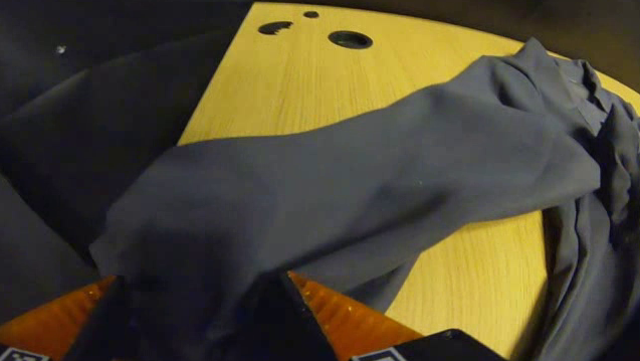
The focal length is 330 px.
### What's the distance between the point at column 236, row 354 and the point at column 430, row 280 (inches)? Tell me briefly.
Best guess: 4.1 inches.

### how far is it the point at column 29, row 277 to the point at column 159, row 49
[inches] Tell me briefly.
17.5 inches

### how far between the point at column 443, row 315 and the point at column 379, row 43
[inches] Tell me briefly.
13.0 inches or so.

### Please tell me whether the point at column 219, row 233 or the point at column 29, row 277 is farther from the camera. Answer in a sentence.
That would be the point at column 29, row 277.

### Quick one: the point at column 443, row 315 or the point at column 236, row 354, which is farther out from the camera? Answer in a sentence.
The farther one is the point at column 443, row 315.

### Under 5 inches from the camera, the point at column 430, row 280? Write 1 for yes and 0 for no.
0

